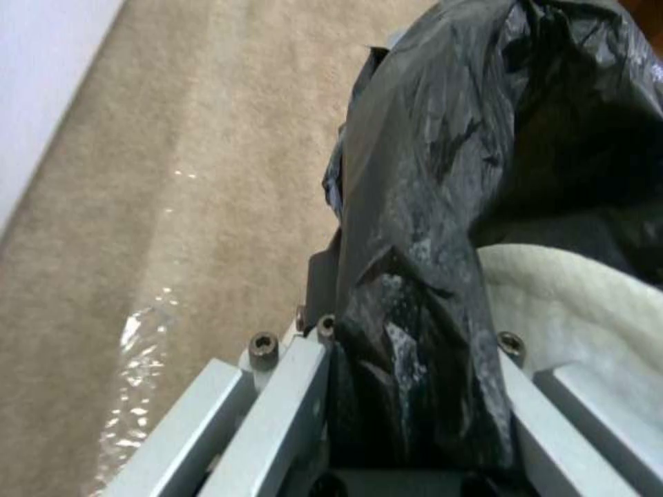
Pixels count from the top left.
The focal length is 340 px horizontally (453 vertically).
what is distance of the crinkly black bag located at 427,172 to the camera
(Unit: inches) Around 3.9 in.
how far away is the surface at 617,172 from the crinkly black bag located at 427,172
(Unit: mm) Around 133 mm.
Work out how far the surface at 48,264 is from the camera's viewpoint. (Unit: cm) Around 37.2 cm.
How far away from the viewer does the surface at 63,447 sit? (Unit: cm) Around 30.5 cm.
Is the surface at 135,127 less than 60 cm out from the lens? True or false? True.
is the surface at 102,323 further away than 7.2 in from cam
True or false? True.
